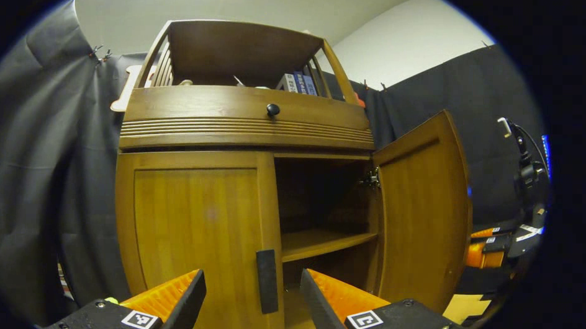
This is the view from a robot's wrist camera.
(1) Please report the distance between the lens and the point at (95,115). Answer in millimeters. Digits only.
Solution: 450
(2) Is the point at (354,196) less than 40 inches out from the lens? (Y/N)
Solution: Y
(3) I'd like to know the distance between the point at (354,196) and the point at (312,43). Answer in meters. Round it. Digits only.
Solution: 0.61
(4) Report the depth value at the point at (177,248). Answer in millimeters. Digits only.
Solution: 211
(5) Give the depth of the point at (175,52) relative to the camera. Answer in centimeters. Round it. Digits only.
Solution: 50
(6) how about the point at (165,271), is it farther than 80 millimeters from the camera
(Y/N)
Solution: Y
